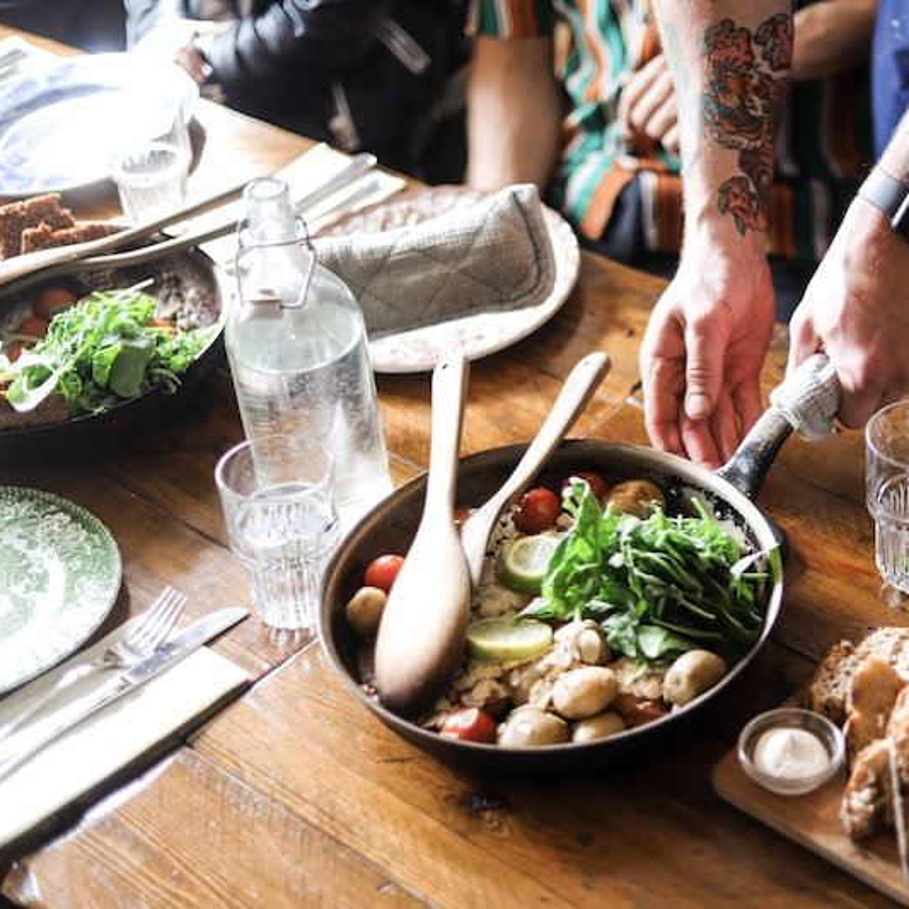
<question>Work out how much farther the spot at 55,86 lies from the camera than the spot at 599,662 does. Measure in metres.</question>
<answer>0.76 m</answer>
<question>Tell me if the wooden spoon @ 428,570 is farther away than the spot at 691,323. Write 1 for yes and 0 for no.</question>
<answer>0</answer>
<question>The cast iron skillet @ 567,461 and the spot at 265,150: which of them is farther from the lens?</question>
<answer>the spot at 265,150</answer>
<question>Compute the norm of the vector from the cast iron skillet @ 567,461 to the wooden spoon @ 428,570. Measure in metres.</question>
<answer>0.16 m</answer>
<question>I'm wondering how far the spot at 599,662 is from the spot at 55,86. Measure in metres.</question>
<answer>1.05 m</answer>
